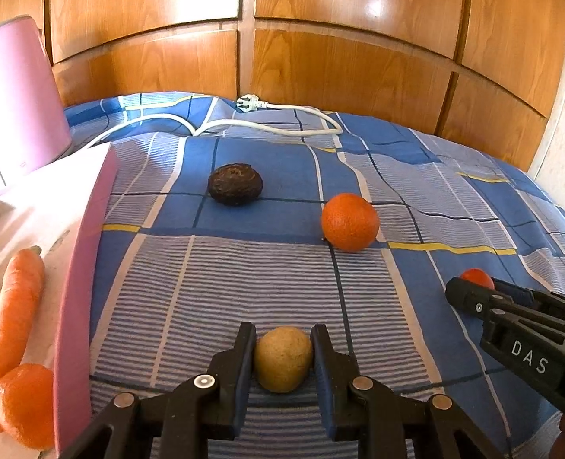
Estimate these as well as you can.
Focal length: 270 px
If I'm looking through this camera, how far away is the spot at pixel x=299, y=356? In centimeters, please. 9.5
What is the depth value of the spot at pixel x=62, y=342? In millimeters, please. 70
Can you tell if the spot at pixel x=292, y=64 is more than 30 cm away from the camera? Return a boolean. true
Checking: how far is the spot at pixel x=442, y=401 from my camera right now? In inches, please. 2.2
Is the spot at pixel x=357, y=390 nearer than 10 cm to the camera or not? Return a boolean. true
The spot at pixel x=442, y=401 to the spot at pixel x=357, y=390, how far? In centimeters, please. 2.8
